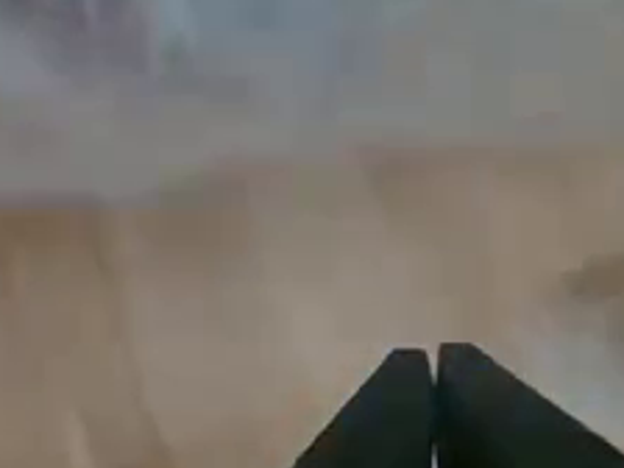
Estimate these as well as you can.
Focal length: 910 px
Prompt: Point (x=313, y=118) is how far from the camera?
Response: 0.198 m.

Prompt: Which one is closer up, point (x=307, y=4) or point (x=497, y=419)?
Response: Point (x=497, y=419).

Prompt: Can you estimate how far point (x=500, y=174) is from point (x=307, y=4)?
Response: 0.057 m.

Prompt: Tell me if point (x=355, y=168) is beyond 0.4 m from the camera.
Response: Nope.

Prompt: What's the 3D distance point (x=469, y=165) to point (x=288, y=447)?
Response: 0.071 m.

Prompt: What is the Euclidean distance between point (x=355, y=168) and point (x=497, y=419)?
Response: 0.118 m.

